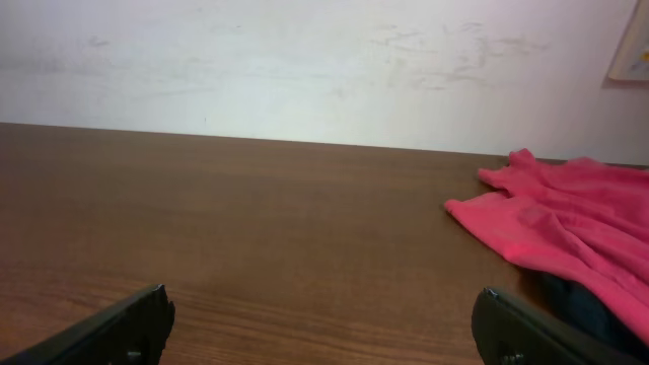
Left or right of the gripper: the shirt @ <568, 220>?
right
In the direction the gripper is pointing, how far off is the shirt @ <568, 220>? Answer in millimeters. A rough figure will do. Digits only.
245
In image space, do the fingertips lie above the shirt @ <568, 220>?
no
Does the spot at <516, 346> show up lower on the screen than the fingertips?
yes
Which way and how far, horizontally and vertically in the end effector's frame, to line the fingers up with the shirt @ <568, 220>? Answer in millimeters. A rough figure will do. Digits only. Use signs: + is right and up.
275, -121
